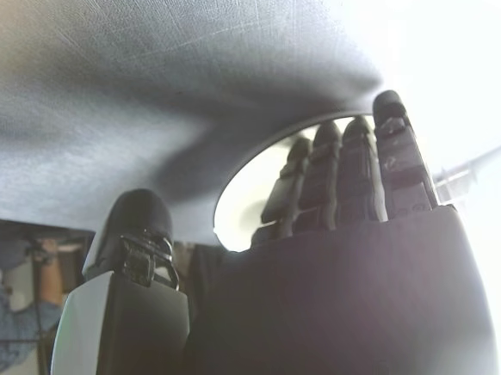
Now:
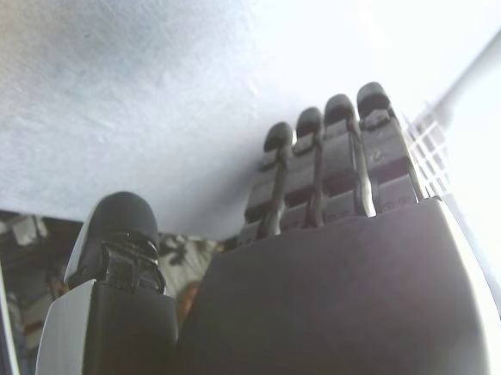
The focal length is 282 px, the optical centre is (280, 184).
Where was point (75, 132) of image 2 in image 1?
[122, 168]
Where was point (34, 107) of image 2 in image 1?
[87, 147]
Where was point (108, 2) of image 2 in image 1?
[216, 68]
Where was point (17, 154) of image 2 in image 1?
[51, 180]
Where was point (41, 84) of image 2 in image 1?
[105, 129]
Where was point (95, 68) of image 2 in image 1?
[171, 121]
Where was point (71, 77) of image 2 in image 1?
[142, 126]
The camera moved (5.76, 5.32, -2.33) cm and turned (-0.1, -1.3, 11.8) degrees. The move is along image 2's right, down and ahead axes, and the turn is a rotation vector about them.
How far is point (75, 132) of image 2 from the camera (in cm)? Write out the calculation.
Match in image 1: (122, 168)
Lens distortion: small
With the camera's turn undone = (122, 168) rotated by (0.1, 1.3, -11.8) degrees = (130, 199)
Parallax in y = 199 - 132 = 67 px
Pixels from centre = 199 - 184 = 15 px
Depth = (focal length × move down - pixels from centre × move ahead) / parallax = (282 × 5.32 - 15 × (-2.33)) / 67 = (1500.24 - (-34.95)) / 67 = 1535.19 / 67 = 22.9 cm
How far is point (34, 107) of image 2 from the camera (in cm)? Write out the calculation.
Match in image 1: (87, 147)
Lens distortion: small
With the camera's turn undone = (87, 147) rotated by (0.1, 1.3, -11.8) degrees = (93, 186)
Parallax in y = 186 - 107 = 79 px
Pixels from centre = 186 - 184 = 2 px
Depth = (focal length × move down - pixels from centre × move ahead) / parallax = (282 × 5.32 - 2 × (-2.33)) / 79 = (1500.24 - (-4.66)) / 79 = 1504.9 / 79 = 19.0 cm
